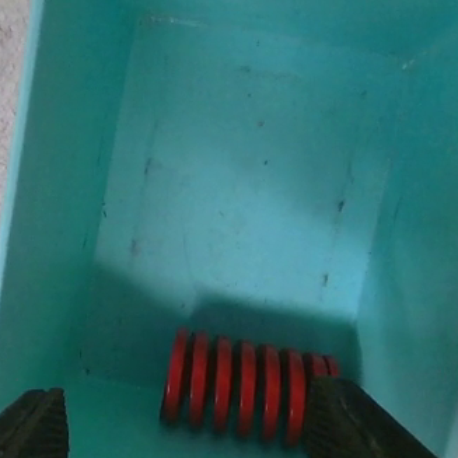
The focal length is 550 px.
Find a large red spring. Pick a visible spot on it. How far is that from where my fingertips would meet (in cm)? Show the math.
Where the fingertips would meet: at (176, 409), depth ≈ 9.6 cm
Large red spring: at (254, 384), depth ≈ 16.3 cm
Forward = object depth - fingertip depth = 16.3 - 9.6 = 6.7 cm
Right of the fingertips ≈ 2.4 cm
Down from the fingertips ≈ 1.6 cm
Distance = √(forward² + right² + down²) = √(6.7² + 2.4² + 1.6²) = 7.3 cm
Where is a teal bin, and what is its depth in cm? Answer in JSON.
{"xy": [285, 101], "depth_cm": 17.7}
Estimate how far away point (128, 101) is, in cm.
18.0
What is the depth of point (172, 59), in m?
0.178
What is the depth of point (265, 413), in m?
0.161
